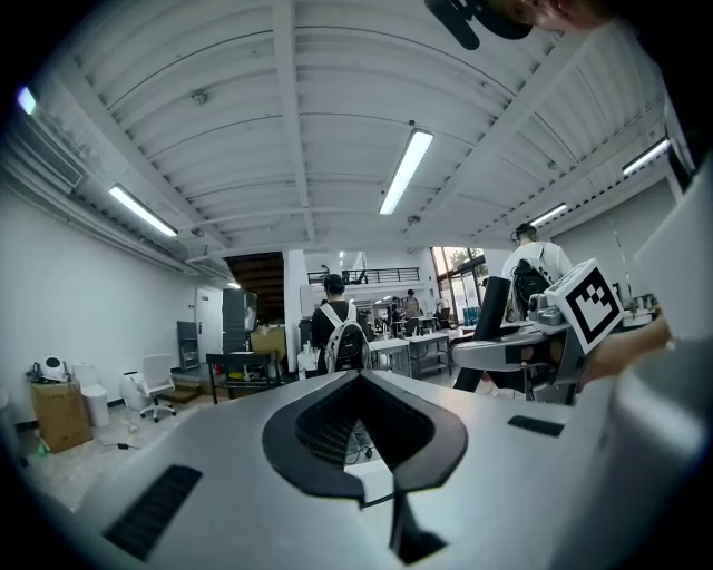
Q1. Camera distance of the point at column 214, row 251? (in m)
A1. Approximately 2.717 meters

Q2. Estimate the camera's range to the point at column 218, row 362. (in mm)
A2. Approximately 1924 millimeters

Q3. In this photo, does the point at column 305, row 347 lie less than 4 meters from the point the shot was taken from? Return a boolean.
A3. True

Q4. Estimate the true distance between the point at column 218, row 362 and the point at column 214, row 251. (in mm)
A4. Approximately 2144 millimeters

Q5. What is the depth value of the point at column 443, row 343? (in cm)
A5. Approximately 304.6 centimeters

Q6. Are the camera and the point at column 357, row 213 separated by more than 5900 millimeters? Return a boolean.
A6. False

